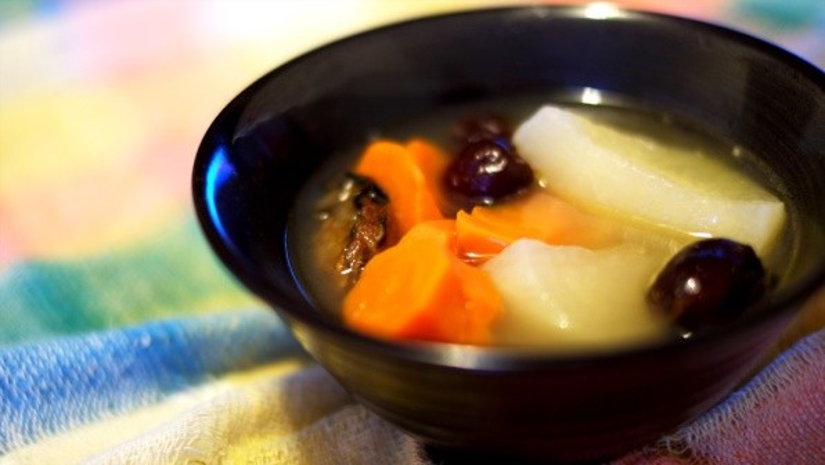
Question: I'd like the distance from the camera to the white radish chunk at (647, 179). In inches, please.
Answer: 10.5

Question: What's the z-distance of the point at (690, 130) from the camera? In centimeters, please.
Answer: 29.2

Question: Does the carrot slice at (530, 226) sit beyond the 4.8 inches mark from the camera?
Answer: Yes.

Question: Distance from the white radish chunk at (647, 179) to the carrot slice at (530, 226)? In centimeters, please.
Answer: 2.6

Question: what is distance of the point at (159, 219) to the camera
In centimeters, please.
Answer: 32.8

